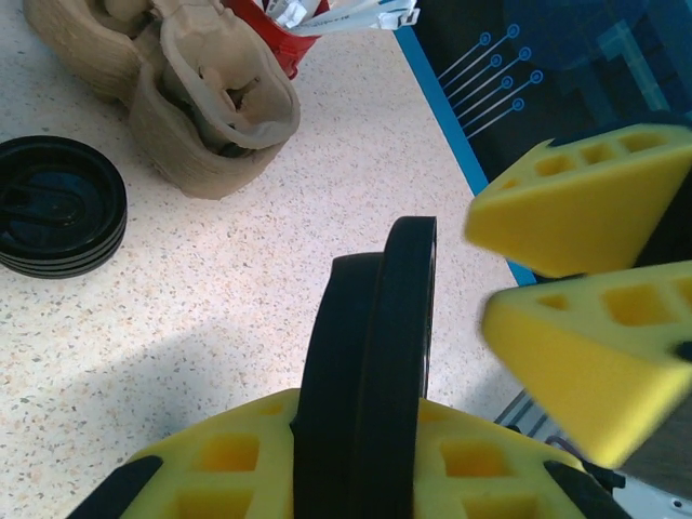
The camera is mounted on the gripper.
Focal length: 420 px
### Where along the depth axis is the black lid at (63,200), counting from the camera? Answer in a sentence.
The camera is 28.9 centimeters from the black lid at (63,200).

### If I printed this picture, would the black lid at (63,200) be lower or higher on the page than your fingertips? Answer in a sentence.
The black lid at (63,200) is higher in the picture.

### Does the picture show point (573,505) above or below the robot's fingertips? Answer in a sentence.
In the picture, point (573,505) is below the robot's fingertips.

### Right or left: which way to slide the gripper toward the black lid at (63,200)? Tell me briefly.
Left, that's it.

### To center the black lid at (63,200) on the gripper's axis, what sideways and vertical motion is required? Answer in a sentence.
To line the gripper up with the black lid at (63,200) in its own frame, it should move 20.1 centimeters to the left and 2.3 centimeters down.

